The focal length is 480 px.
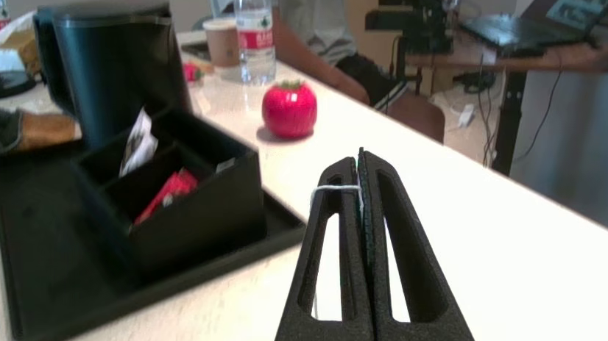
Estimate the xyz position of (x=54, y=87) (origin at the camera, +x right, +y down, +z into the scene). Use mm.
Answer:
(-310, -103, 608)

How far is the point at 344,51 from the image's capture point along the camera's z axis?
1.38m

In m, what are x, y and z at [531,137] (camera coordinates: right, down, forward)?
(0.833, -0.119, 1.711)

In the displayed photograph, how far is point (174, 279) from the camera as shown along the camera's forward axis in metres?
0.38

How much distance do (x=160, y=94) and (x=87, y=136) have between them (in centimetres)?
10.0

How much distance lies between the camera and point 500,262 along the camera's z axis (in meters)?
0.39

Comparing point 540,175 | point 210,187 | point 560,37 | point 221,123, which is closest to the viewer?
point 210,187

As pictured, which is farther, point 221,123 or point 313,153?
point 221,123

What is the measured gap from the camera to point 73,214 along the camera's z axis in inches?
19.77

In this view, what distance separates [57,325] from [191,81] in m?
0.61

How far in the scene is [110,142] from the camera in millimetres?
492

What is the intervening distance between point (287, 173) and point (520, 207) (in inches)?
10.09

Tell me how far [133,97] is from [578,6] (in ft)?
4.08

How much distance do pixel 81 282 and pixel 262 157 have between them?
269 millimetres

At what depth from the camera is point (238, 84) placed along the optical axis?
0.90m

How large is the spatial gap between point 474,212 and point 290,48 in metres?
0.80

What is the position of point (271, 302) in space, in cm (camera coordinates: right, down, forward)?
(-2.5, 10.4, 36.9)

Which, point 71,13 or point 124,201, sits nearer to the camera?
point 124,201

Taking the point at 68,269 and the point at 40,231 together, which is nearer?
the point at 68,269

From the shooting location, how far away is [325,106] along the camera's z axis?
75.2cm

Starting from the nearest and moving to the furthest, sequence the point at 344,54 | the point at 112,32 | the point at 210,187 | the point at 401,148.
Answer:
the point at 210,187 → the point at 112,32 → the point at 401,148 → the point at 344,54

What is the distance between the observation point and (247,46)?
85.3cm

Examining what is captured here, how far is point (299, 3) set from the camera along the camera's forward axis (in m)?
1.28
